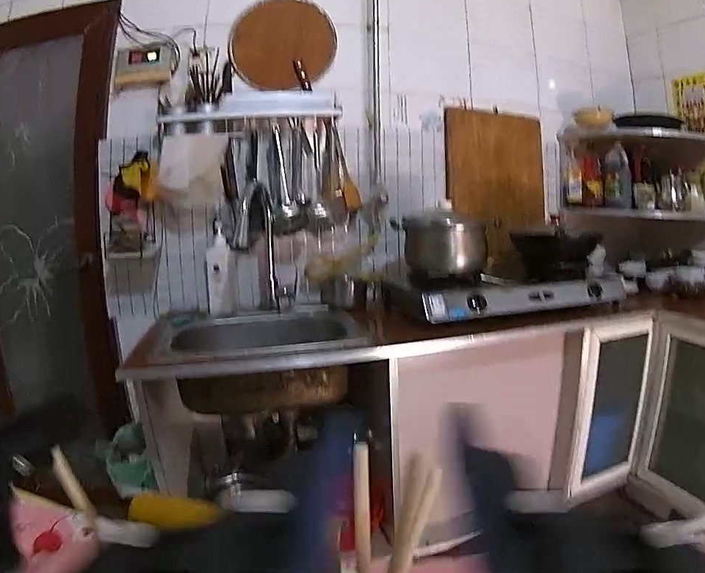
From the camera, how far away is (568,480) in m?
1.226

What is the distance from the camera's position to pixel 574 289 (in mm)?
1205

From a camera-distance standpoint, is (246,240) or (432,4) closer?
(246,240)

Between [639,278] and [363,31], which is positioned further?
[639,278]

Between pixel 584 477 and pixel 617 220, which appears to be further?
pixel 617 220

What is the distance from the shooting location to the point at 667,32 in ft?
4.849

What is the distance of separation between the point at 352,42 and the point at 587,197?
1.109 m

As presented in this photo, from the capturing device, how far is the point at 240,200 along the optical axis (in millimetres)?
1383

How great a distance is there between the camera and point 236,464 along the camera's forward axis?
1323 mm

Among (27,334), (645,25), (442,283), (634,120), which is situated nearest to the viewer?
(442,283)

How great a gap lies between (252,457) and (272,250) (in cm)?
65.7

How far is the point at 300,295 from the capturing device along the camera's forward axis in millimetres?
1476

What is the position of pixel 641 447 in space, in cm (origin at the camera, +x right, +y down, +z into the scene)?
(98.8, 56.0, 126.1)

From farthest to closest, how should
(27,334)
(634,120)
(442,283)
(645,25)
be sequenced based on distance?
(645,25), (634,120), (27,334), (442,283)

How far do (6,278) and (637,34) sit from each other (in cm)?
293.2

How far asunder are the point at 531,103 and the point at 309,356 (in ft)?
4.606

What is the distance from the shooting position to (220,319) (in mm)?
1320

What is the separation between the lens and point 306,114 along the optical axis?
4.537 feet

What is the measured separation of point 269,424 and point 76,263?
2.838ft

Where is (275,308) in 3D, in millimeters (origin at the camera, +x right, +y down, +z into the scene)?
(-245, 70, 1417)

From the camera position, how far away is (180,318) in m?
1.331

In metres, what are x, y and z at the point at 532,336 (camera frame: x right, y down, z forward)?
(0.489, 0.137, 1.166)

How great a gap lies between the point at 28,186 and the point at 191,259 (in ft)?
2.274
